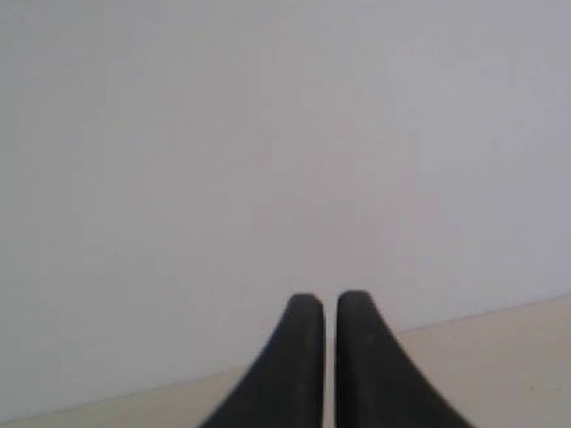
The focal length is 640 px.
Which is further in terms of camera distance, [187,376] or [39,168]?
[187,376]

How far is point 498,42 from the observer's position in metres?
0.585

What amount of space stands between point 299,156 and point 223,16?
16.0 cm

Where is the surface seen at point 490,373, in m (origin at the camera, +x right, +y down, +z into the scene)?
(0.185, 0.144, 0.585)

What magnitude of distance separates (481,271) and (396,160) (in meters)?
0.151

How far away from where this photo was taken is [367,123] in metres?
0.643

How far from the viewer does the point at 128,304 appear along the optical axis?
78.7cm

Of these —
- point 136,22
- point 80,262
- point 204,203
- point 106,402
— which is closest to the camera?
point 136,22

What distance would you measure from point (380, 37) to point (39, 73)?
14.35 inches

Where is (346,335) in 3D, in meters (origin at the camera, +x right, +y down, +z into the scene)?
(0.009, 0.018, 0.099)

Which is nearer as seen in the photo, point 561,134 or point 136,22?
point 561,134

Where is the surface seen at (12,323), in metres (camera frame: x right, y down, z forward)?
(-0.332, 0.133, 0.834)

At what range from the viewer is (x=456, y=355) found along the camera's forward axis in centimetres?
63.5

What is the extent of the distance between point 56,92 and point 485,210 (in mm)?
469

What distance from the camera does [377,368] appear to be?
88mm

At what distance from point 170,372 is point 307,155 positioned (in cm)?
32.8

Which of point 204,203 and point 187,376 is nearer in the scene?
point 204,203

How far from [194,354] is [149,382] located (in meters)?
0.075

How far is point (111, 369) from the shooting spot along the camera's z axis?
82.6 centimetres

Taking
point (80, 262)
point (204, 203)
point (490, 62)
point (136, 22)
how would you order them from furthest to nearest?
point (80, 262) → point (204, 203) → point (136, 22) → point (490, 62)

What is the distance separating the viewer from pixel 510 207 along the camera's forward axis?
64.3 cm

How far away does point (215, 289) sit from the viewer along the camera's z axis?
0.755 metres

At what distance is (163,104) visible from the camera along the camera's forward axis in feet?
2.245
